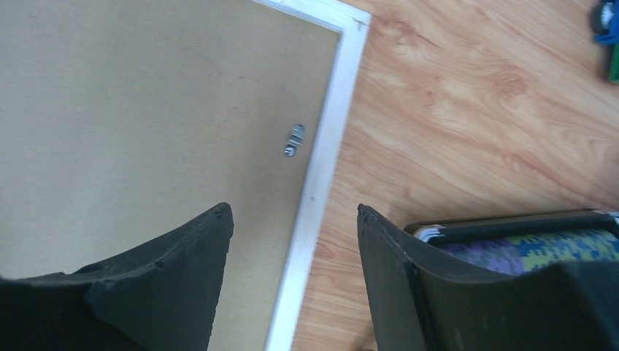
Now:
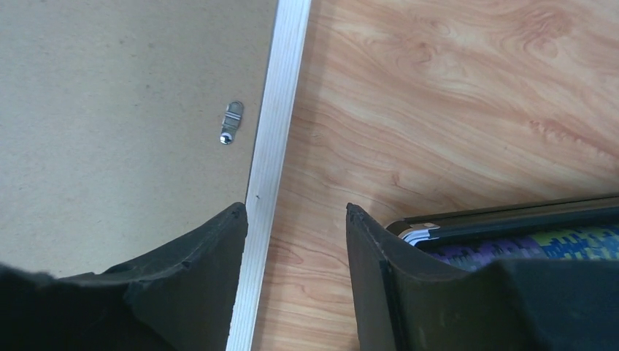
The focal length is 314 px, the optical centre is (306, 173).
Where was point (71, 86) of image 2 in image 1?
[176, 103]
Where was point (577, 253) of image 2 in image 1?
[538, 250]
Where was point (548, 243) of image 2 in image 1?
[518, 243]
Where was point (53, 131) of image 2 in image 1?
[156, 137]
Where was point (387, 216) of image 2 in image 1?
[400, 221]
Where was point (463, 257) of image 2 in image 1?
[462, 250]
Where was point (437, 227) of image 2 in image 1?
[443, 227]
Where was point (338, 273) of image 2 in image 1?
[360, 267]
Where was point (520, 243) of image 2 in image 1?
[499, 242]
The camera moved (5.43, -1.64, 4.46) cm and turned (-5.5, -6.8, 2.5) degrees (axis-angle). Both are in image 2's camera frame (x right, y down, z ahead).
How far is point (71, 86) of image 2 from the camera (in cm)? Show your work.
Match in image 1: (176, 103)
Lens distortion: small
With the camera's turn undone = (176, 103) rotated by (5.5, 6.8, -2.5) degrees = (212, 79)
Parallax in x = 212 - 71 = 141 px
Pixels from centre = 212 - 306 = -94 px
Depth = (focal length × move right - pixels from centre × move ahead) / parallax = (314 × 5.43 - (-94) × 4.46) / 141 = (1705.02 - (-419.24)) / 141 = 2124.26 / 141 = 15.1 cm
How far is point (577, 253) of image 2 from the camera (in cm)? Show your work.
Match in image 1: (538, 250)
Lens distortion: small
With the camera's turn undone = (538, 250) rotated by (5.5, 6.8, -2.5) degrees = (599, 213)
Parallax in y = 213 - 253 = -40 px
Pixels from centre = 213 - 173 = 40 px
Depth = (focal length × move down - pixels from centre × move ahead) / parallax = (314 × (-1.64) - 40 × 4.46) / (-40) = (-514.96 - 178.4) / (-40) = -693.36 / (-40) = 17.3 cm
